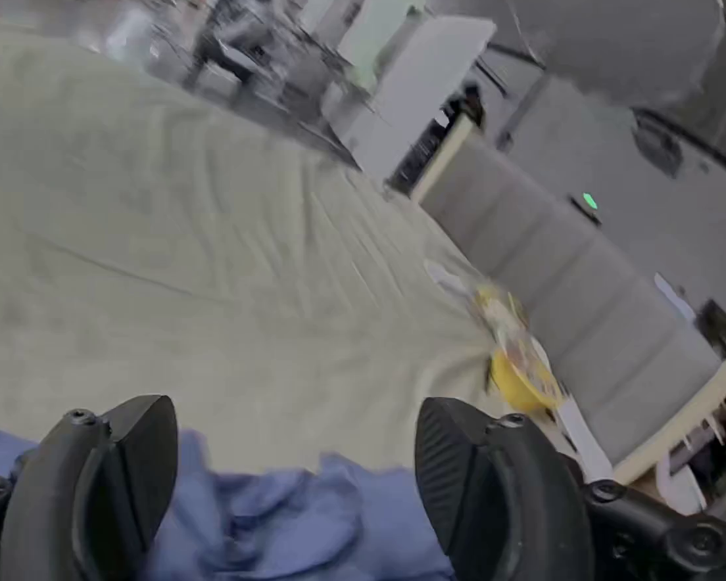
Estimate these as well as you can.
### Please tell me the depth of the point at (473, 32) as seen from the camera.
98.9 in

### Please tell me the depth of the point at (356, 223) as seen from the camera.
32.7 in

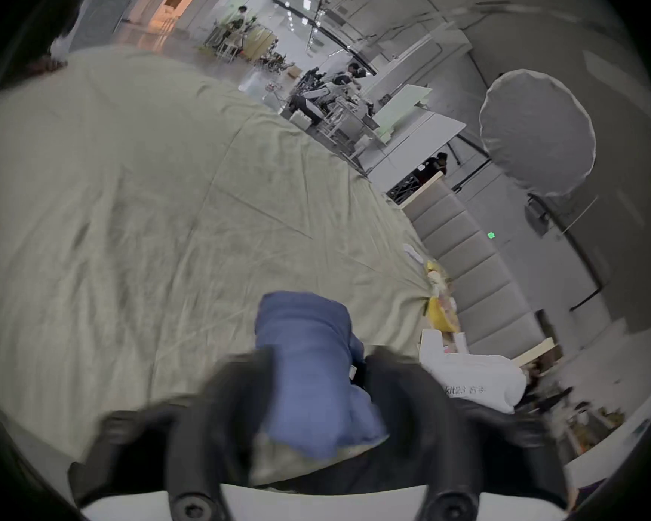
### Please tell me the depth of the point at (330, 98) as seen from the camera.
126.1 in

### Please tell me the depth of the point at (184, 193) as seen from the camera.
9.6 in

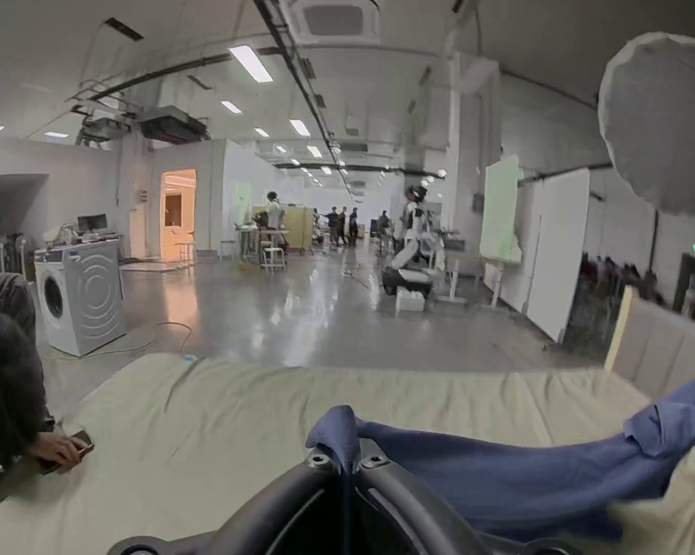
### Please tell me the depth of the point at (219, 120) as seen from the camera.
248.0 in

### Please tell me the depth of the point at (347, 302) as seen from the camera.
142.3 in

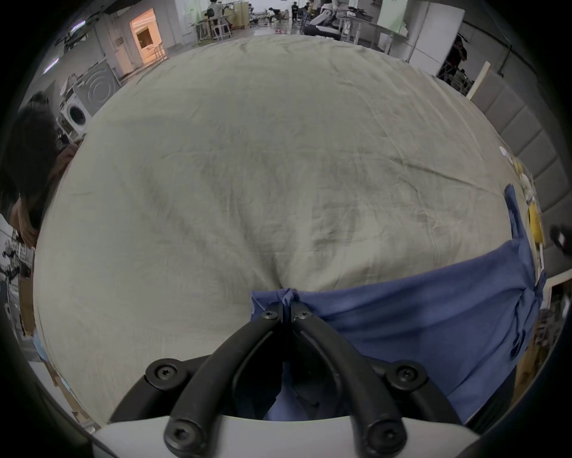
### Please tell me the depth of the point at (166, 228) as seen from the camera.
4.2 in

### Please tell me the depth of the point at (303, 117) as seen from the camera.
5.8 in

